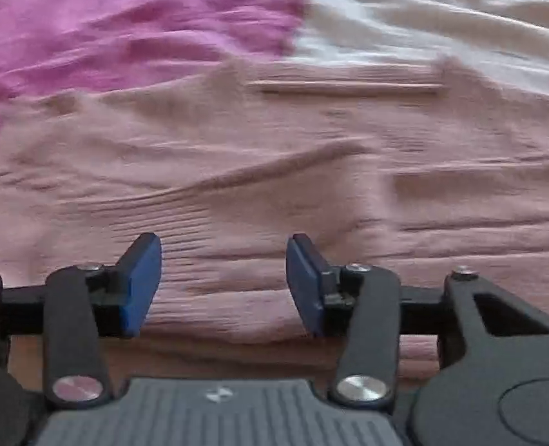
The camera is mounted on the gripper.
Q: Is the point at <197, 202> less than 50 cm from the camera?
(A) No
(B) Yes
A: B
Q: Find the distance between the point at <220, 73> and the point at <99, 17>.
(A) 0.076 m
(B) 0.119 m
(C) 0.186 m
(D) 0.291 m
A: C
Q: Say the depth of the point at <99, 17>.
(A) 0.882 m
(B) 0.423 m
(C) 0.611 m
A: B
